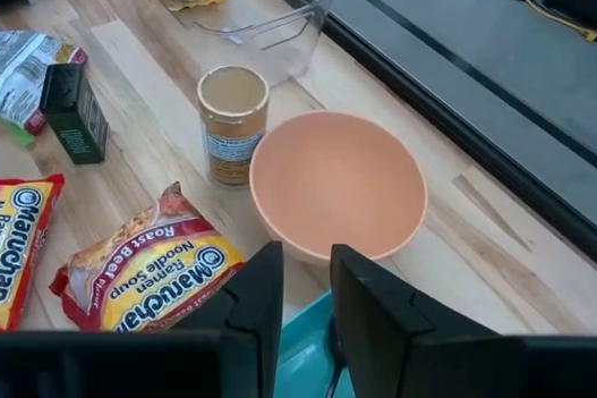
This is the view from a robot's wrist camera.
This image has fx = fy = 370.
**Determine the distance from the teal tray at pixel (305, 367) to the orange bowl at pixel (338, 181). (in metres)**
approx 0.174 metres

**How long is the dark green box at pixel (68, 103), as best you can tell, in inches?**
It measures roughly 3.8 inches.

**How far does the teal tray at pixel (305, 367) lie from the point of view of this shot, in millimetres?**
The depth is 291 millimetres.

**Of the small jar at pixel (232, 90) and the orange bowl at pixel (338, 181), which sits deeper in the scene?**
It's the orange bowl.

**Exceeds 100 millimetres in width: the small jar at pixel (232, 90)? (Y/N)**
N

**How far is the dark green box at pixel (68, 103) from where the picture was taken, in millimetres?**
The dark green box at pixel (68, 103) sits about 313 millimetres away.

